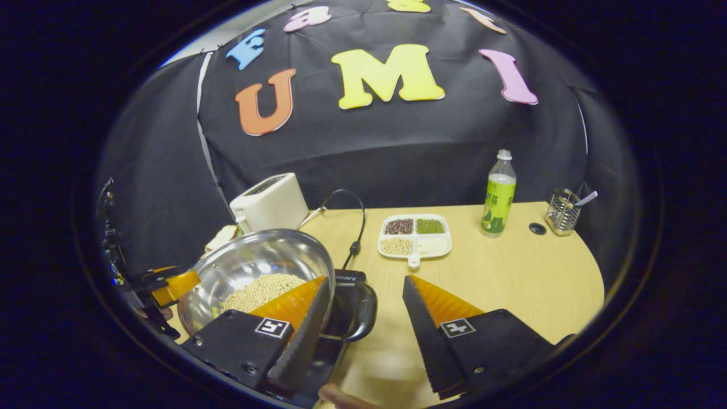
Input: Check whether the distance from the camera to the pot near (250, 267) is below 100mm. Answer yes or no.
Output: no
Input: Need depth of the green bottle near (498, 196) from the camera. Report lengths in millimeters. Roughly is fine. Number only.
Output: 296
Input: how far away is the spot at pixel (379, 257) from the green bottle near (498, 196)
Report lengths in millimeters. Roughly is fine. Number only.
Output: 291
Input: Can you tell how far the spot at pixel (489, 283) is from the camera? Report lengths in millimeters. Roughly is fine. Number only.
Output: 243
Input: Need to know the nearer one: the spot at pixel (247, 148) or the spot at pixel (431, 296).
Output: spot at pixel (431, 296)
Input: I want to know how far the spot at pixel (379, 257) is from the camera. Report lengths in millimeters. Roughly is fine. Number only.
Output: 375
